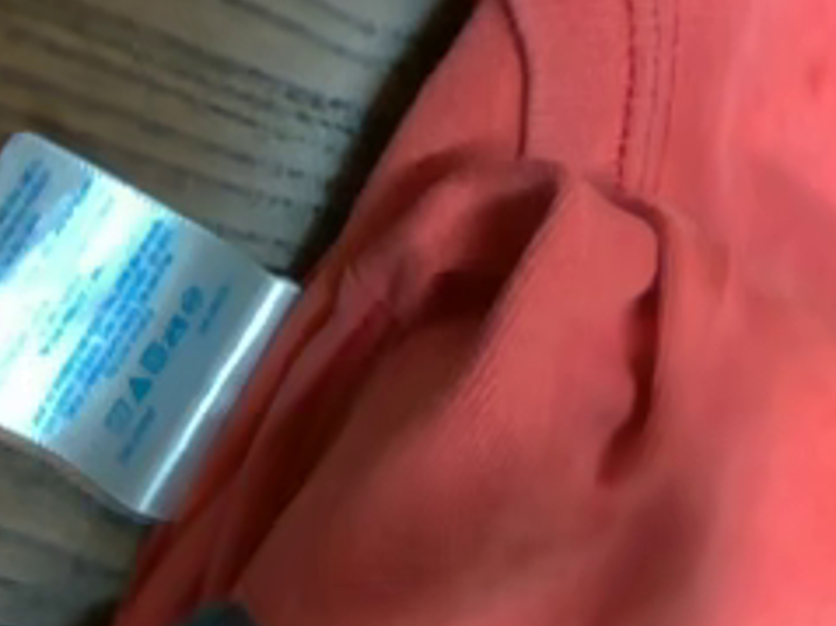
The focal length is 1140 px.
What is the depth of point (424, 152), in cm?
13.5
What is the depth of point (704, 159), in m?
0.15
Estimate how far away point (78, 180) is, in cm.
13.3
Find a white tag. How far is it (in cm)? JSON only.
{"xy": [78, 313], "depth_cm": 13.5}
